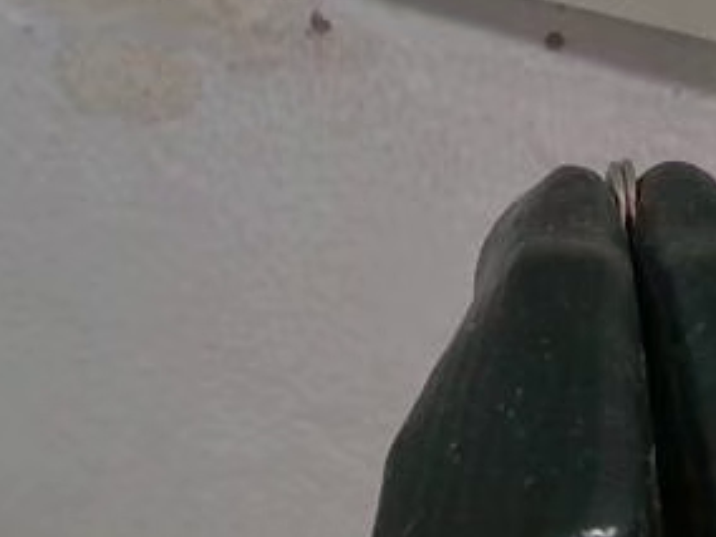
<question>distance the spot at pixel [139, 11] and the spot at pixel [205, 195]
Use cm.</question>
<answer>The distance is about 4.7 cm.</answer>
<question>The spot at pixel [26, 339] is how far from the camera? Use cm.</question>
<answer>About 31.6 cm from the camera.</answer>
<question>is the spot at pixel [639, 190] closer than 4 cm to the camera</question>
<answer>no</answer>
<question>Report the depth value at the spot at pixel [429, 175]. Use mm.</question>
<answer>Its depth is about 233 mm.</answer>
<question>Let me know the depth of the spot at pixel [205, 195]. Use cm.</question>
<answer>Depth: 26.3 cm.</answer>
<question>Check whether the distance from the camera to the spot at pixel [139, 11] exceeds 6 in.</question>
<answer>yes</answer>
